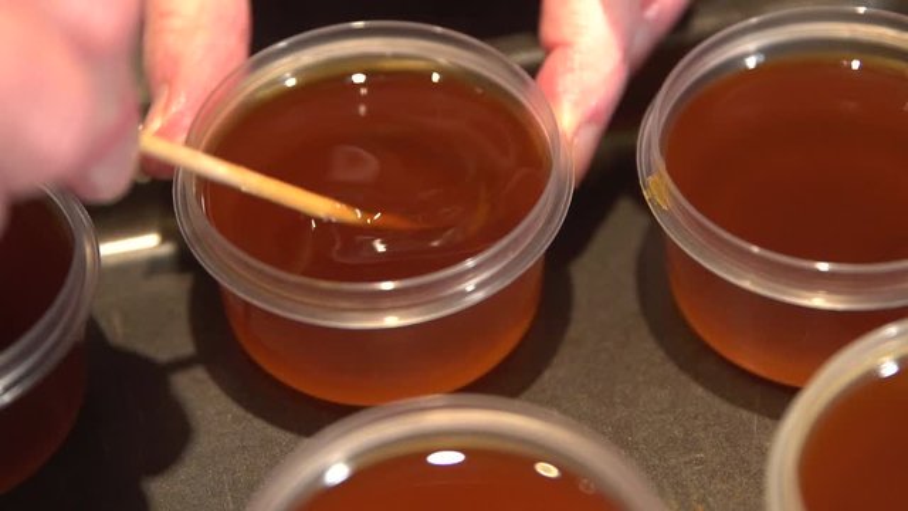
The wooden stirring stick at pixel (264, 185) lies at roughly 437 millimeters from the camera.
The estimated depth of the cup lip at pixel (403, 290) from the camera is 433 millimeters.
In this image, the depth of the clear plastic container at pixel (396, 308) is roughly 435 millimeters.
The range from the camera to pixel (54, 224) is 450 millimeters.
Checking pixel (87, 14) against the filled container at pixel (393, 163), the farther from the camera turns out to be the filled container at pixel (393, 163).
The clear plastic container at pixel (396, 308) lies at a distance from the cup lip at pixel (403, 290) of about 5 millimeters.
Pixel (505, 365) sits 471 millimeters from the camera.
